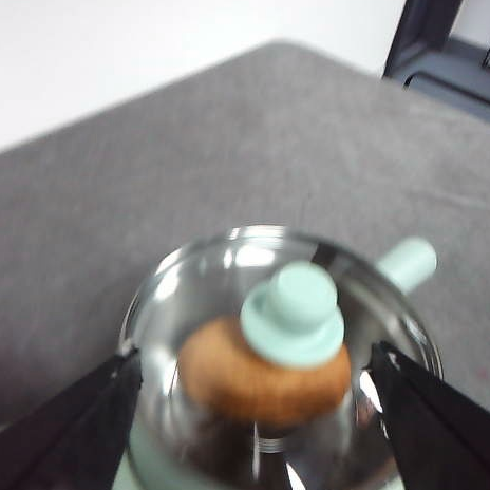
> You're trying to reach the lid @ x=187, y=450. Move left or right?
left
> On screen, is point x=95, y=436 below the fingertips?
yes
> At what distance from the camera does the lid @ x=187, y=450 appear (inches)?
8.2
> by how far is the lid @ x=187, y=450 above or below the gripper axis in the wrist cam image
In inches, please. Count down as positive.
3.4
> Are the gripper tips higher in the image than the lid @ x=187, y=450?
yes
